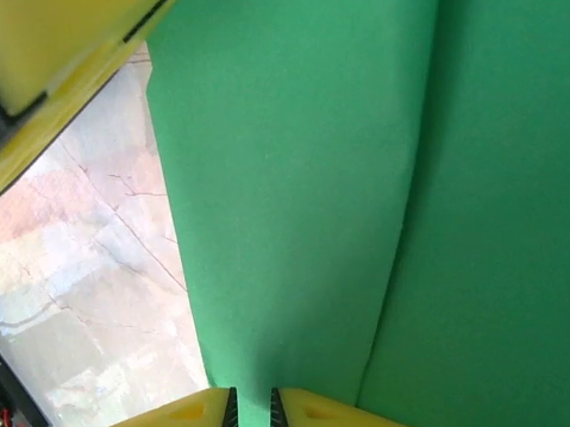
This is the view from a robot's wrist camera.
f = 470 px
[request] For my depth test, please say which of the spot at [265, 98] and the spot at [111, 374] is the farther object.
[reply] The spot at [111, 374].
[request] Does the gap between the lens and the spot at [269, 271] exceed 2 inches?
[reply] Yes.
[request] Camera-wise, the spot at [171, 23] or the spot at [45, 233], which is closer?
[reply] The spot at [171, 23].
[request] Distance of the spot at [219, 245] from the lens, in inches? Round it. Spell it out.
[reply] Four inches.
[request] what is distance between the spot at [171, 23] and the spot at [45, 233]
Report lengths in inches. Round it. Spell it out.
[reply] Five inches.
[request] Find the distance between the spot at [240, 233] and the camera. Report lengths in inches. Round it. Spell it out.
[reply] Three inches.
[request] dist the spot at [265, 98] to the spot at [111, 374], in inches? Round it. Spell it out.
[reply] Six inches.
